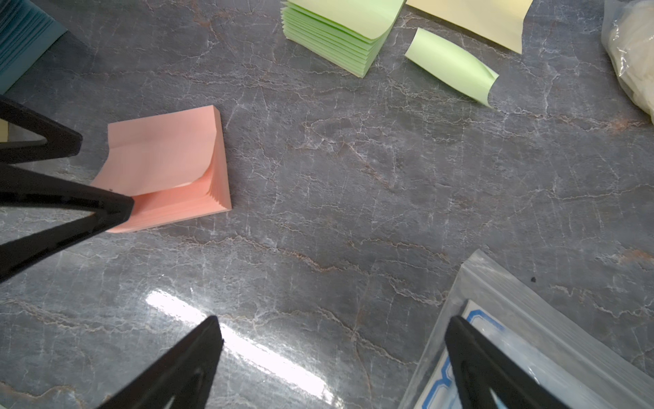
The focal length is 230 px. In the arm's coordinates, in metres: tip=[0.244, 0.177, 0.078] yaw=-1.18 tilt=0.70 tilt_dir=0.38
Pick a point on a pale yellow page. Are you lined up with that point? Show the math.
Pale yellow page: pixel (494, 19)
Going straight down, the gripper lands at: (333, 300)
Offset right in the picture ≈ 0.145 m
Offset up in the picture ≈ 0.225 m
Picture right, in the arm's axes = (cos(yaw), sin(yaw)) = (cos(-1.18), sin(-1.18)) = (0.381, -0.925)
Picture up, in the arm's axes = (-sin(yaw), cos(yaw)) = (0.925, 0.381)
Move = offset right * picture right + offset up * picture up = 0.145 * (0.381, -0.925) + 0.225 * (0.925, 0.381) = (0.263, -0.048) m
New position = tip + move = (0.244, 0.177) + (0.263, -0.048) = (0.507, 0.129) m
Distance to move = sqrt(0.263^2 + (-0.048)^2) = 0.267 m
Lined up (within 0.02 m)? 0.267 >= 0.02, so no
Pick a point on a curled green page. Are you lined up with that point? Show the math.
Curled green page: pixel (437, 54)
Going straight down, the gripper lands at: (333, 300)
Offset right in the picture ≈ 0.088 m
Offset up in the picture ≈ 0.185 m
Picture right, in the arm's axes = (cos(yaw), sin(yaw)) = (cos(-1.18), sin(-1.18)) = (0.381, -0.925)
Picture up, in the arm's axes = (-sin(yaw), cos(yaw)) = (0.925, 0.381)
Move = offset right * picture right + offset up * picture up = 0.088 * (0.381, -0.925) + 0.185 * (0.925, 0.381) = (0.205, -0.011) m
New position = tip + move = (0.244, 0.177) + (0.205, -0.011) = (0.449, 0.166) m
Distance to move = sqrt(0.205^2 + (-0.011)^2) = 0.205 m
Lined up (within 0.02 m)? 0.205 >= 0.02, so no
